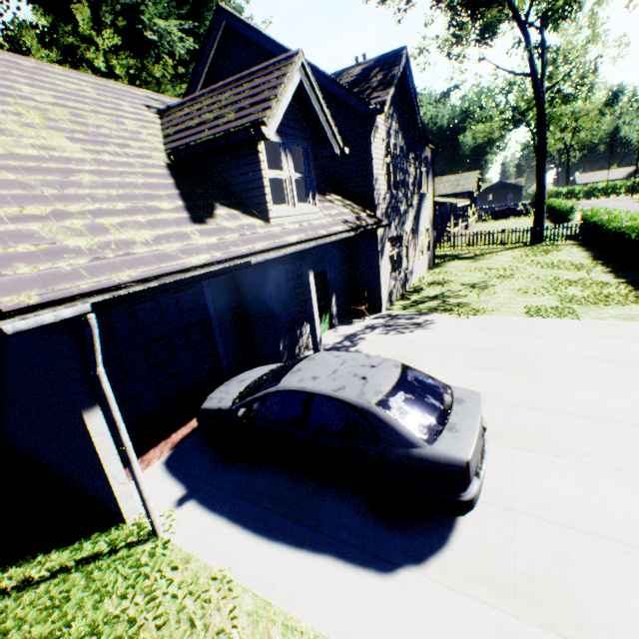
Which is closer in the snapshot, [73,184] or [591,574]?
[591,574]

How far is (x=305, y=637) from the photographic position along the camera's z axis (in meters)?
3.16

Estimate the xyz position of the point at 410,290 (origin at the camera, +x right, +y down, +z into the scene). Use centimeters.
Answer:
(439, -142, 1536)

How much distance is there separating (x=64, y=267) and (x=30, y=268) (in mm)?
277

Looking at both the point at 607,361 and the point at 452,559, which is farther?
the point at 607,361

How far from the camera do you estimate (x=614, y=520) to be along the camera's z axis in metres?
3.84

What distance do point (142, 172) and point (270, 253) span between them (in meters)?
2.65

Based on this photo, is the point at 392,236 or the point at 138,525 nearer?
the point at 138,525

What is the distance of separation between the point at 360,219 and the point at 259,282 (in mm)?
3969

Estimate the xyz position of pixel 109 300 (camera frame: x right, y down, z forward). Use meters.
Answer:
(-2.23, -0.21, 3.39)

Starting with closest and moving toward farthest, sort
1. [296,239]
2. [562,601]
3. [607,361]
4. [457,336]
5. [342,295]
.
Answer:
[562,601]
[296,239]
[607,361]
[457,336]
[342,295]

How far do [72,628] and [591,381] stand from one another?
29.7 feet

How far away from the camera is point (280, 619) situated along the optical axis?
10.9 ft

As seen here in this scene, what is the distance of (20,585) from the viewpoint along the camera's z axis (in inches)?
154

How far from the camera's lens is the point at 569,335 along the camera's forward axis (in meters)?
8.63

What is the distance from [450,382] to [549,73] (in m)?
26.2

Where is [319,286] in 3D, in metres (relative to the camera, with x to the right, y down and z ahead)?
(-0.02, -1.12, 10.69)

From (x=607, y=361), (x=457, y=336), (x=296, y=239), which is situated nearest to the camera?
(x=296, y=239)

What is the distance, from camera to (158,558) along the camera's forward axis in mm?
4090

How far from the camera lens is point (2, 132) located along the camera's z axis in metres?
4.65

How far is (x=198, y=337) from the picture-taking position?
26.4ft

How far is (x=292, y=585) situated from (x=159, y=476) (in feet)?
10.2

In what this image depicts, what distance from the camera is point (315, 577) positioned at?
3.65 m
